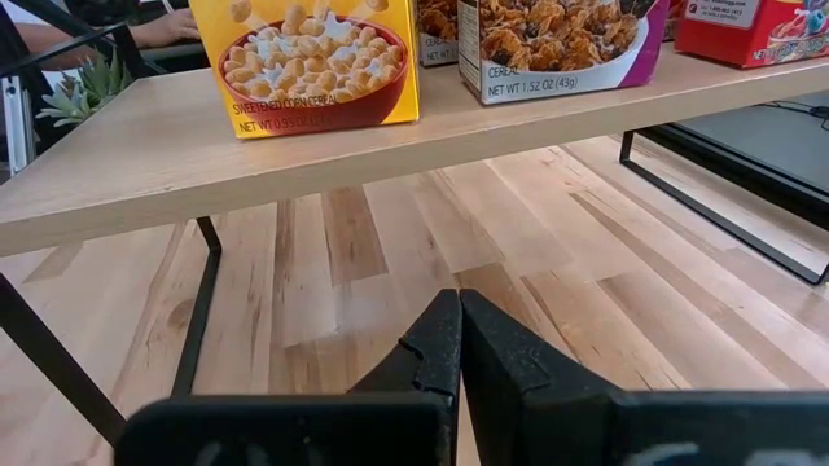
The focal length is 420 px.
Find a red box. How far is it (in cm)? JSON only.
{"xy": [746, 33], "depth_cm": 17.1}
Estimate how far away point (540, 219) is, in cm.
36.2
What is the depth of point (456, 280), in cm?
30.6
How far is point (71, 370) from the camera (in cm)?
14.9
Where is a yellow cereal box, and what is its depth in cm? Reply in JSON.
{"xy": [312, 57], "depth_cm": 14.7}
